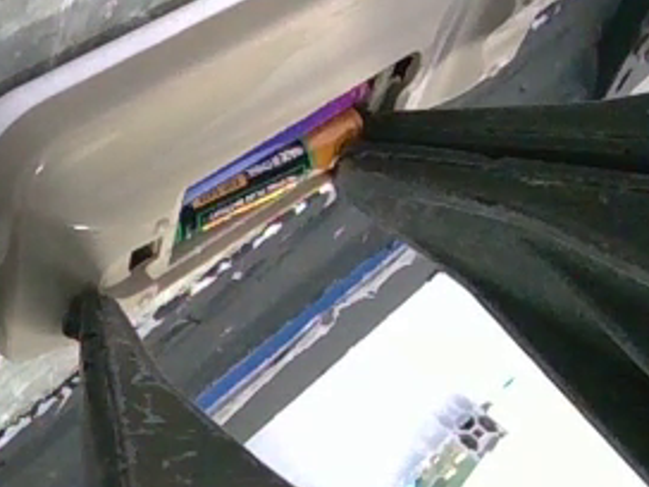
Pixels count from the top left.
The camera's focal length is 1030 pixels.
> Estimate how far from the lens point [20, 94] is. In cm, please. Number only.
12.9
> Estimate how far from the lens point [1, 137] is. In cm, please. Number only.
12.6
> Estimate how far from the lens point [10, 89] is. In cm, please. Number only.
13.3
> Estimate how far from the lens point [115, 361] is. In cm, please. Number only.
11.0
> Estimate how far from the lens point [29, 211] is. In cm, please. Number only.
12.7
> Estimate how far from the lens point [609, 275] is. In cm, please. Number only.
15.5
